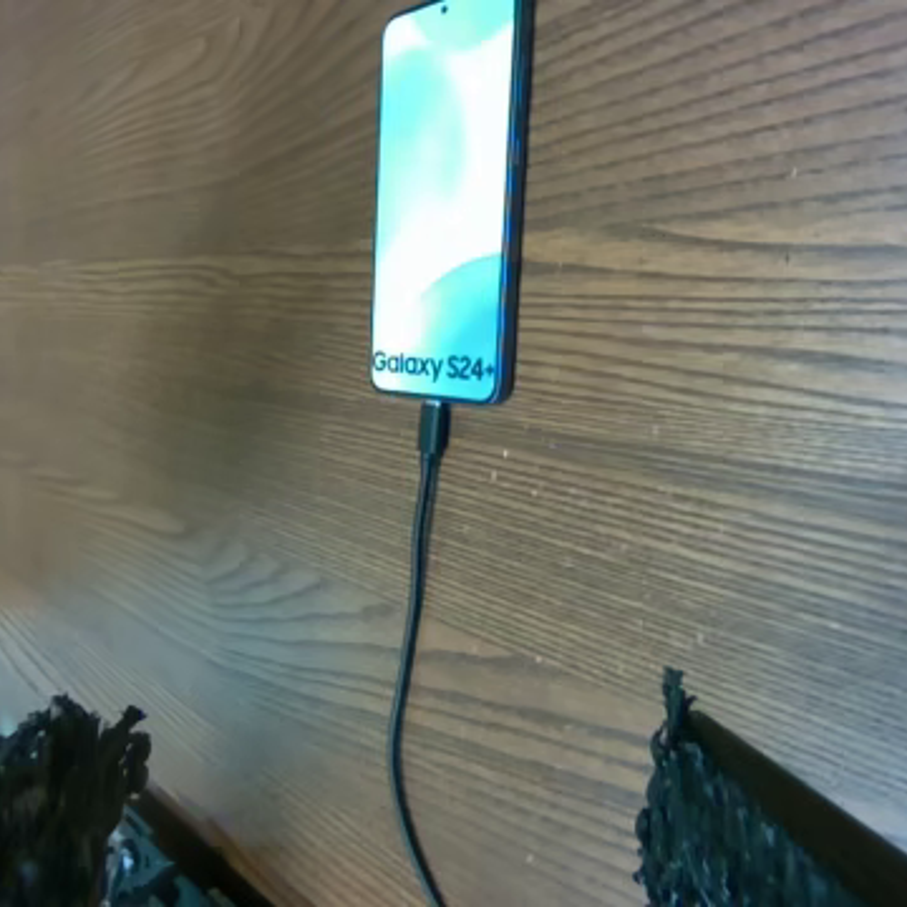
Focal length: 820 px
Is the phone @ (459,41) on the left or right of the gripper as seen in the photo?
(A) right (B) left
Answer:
A
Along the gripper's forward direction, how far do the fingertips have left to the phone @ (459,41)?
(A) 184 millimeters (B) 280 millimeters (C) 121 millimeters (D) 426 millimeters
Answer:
B
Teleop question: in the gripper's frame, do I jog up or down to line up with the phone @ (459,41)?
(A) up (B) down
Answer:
A
